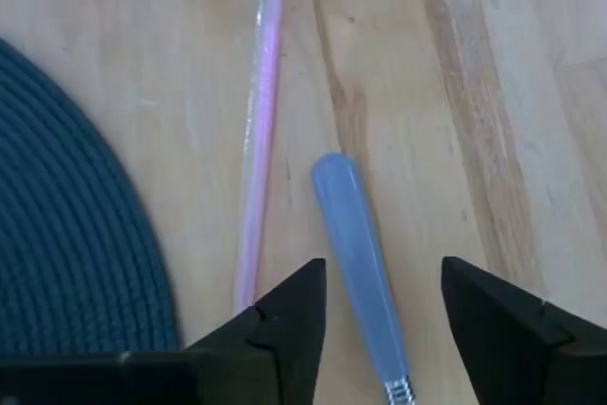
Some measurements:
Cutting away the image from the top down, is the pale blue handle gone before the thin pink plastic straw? No.
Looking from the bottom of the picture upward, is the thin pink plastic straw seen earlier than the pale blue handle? No.
